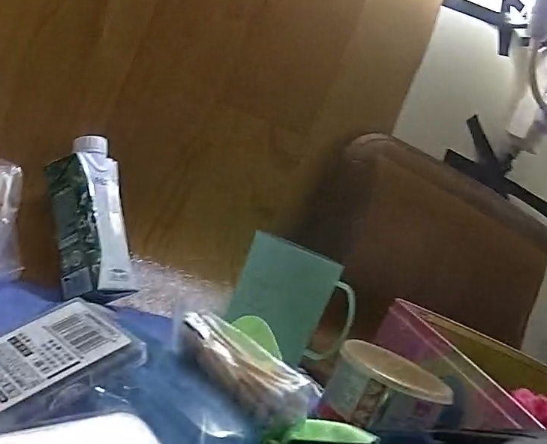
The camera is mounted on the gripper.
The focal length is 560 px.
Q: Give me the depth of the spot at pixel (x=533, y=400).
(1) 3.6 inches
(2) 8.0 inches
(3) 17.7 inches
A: 3
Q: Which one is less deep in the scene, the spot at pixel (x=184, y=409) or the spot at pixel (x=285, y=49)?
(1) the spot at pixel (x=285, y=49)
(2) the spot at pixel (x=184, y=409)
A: 2
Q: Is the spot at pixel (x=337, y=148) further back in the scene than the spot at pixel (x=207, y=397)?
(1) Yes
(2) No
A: 1
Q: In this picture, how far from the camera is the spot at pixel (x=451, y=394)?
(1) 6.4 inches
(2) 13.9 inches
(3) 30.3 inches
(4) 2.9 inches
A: 2
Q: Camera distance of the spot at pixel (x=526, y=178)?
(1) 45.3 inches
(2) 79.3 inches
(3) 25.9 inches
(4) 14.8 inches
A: 3
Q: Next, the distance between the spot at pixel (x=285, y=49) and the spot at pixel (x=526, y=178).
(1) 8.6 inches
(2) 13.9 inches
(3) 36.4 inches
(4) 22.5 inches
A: 2
